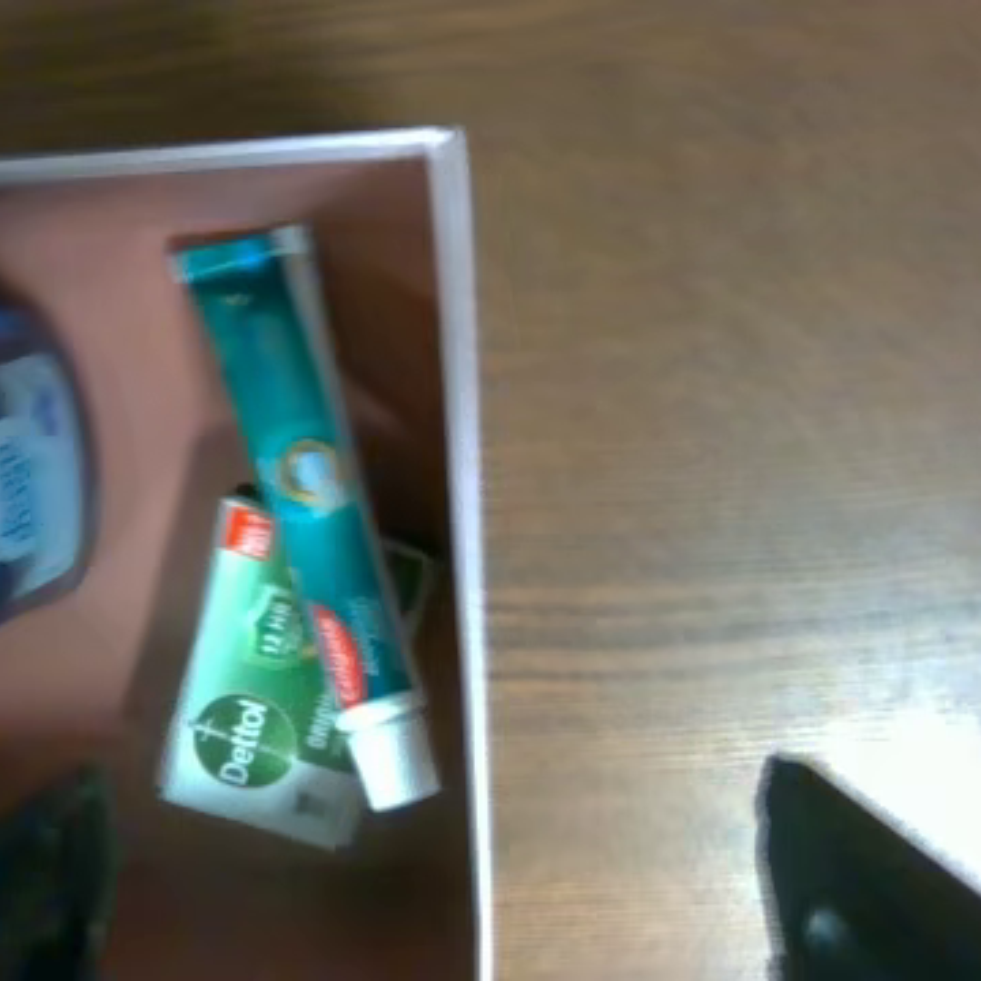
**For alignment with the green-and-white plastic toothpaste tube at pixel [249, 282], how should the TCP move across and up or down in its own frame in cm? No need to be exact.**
Left: 4 centimetres, then up: 3 centimetres

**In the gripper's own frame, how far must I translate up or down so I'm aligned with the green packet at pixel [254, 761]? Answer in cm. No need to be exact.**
Down: 9 centimetres

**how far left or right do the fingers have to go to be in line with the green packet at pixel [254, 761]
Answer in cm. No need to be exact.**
Left: 4 centimetres

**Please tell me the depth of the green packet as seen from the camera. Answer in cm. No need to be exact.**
23 centimetres

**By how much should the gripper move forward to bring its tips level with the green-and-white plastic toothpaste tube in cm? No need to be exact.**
15 centimetres

